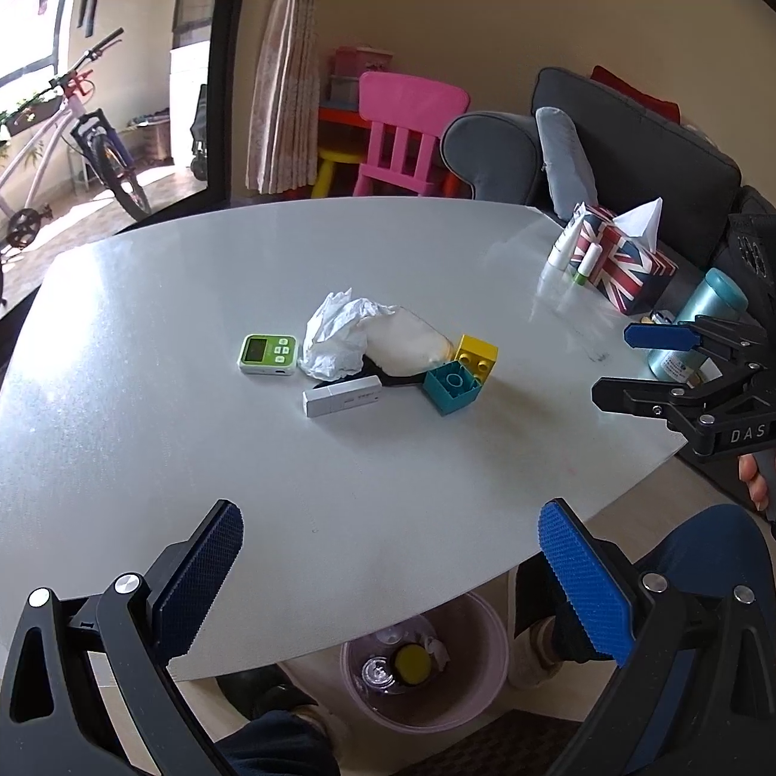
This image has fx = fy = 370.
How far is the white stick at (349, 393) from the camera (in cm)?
26.5
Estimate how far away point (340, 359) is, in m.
0.264
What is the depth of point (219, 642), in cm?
15.8
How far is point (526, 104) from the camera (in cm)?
93.4
